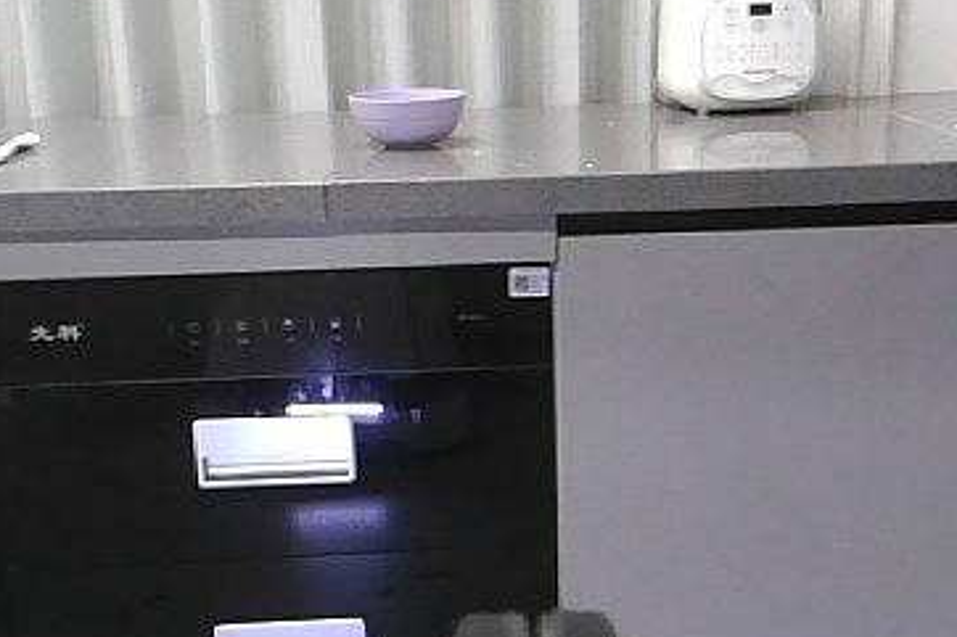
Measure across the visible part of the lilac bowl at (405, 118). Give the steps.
Actual span ≈ 12.3 cm
Edge pixels: (352, 118), (461, 118)
Span in pixels = 461 − 352 = 109 px
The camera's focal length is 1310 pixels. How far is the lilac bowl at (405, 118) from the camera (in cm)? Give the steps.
Distance = focal length × actual span ÷ span in pixels = 1310 × 12.3 ÷ 109 = 147.8 cm
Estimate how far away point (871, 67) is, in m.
1.897
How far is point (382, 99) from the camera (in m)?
1.458
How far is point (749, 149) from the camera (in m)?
1.438
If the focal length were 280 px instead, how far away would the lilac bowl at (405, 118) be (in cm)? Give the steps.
Distance = focal length × actual span ÷ span in pixels = 280 × 12.3 ÷ 109 = 31.6 cm
